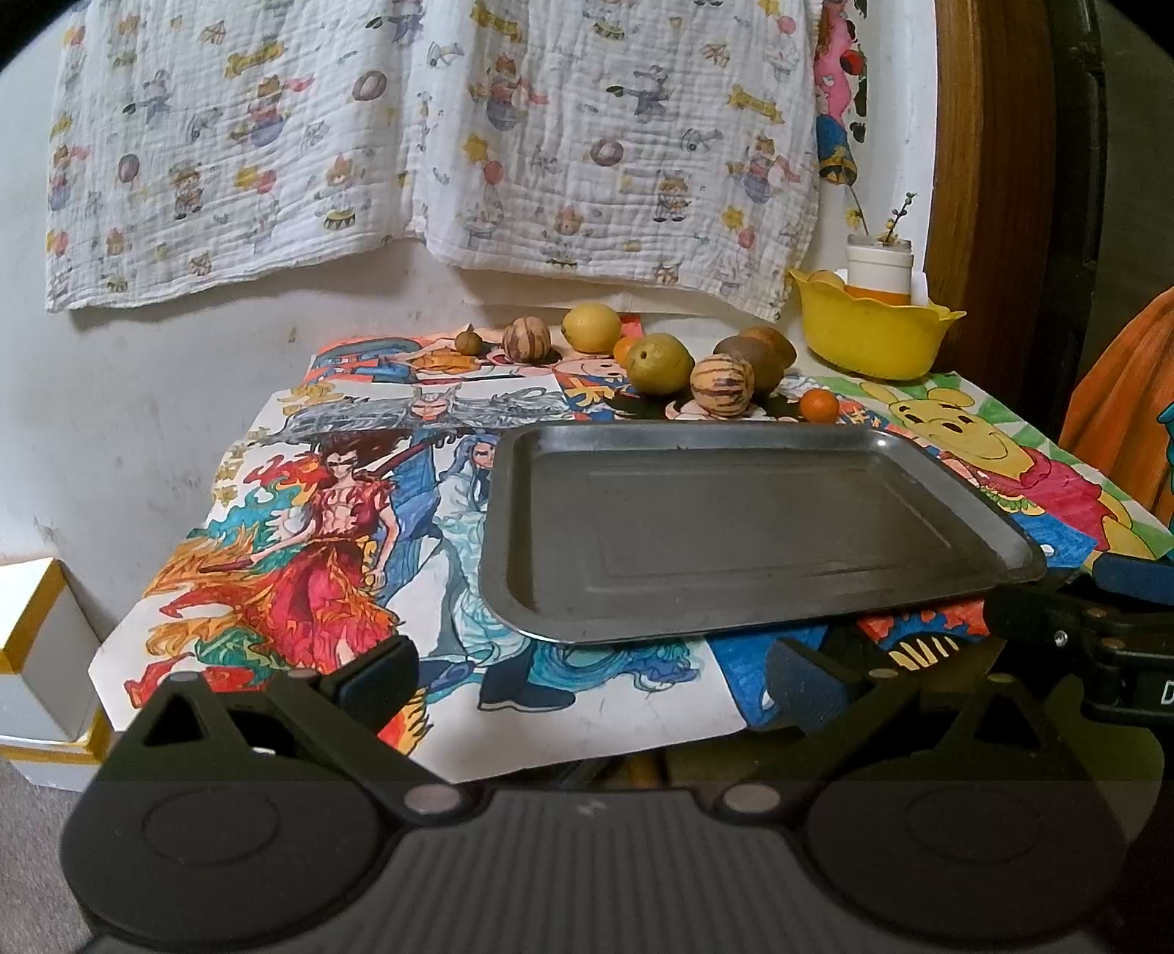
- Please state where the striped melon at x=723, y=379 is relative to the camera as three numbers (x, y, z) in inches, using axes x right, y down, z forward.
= (4.0, -3.9, 15.9)
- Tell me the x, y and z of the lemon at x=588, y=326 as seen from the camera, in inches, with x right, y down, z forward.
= (-0.1, -7.4, 21.4)
